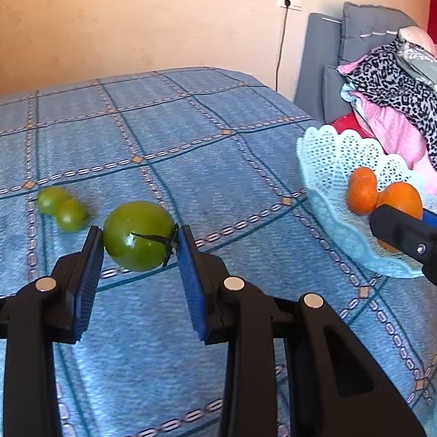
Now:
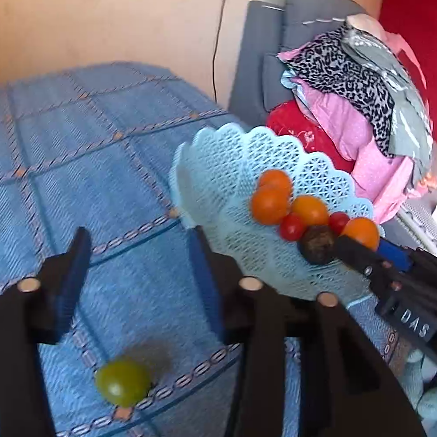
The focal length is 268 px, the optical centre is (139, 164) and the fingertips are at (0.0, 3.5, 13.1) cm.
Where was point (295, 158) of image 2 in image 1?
[376, 159]
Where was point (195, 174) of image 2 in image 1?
[306, 167]
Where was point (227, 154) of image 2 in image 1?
[325, 152]
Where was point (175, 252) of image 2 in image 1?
[292, 234]
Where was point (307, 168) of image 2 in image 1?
[385, 168]
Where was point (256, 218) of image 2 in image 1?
[351, 208]
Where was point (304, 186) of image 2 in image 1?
[384, 184]
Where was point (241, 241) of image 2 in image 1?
[343, 226]
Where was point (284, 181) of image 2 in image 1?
[373, 177]
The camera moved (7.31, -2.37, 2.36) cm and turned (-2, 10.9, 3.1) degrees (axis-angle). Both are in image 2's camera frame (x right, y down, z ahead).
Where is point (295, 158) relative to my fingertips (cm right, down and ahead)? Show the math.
Same point in image 1: (376, 159)
Lens distortion: too large to triangulate
Depth by eye ≈ 27.1 cm
Right of the camera ≈ 18.0 cm
Down from the camera ≈ -0.7 cm
Offset = (right, down, depth) - fingertips = (18.0, -0.7, 27.1) - (0.0, 3.5, 13.1) = (18.0, -4.2, 14.0) cm
Between the fingers? no
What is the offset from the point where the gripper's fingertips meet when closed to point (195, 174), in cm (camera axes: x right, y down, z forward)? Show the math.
Same point in image 1: (306, 167)
Lens distortion: too large to triangulate
Depth by eye ≈ 24.1 cm
Right of the camera = (x - centre x) × depth / focal length = (195 - 139) × 24.1 / 268 = 5.0 cm
Down from the camera = (y - centre y) × depth / focal length = (174 - 164) × 24.1 / 268 = 0.9 cm
Offset = (right, down, depth) - fingertips = (5.0, 0.9, 24.1) - (0.0, 3.5, 13.1) = (5.0, -2.6, 11.0) cm
Between the fingers? no
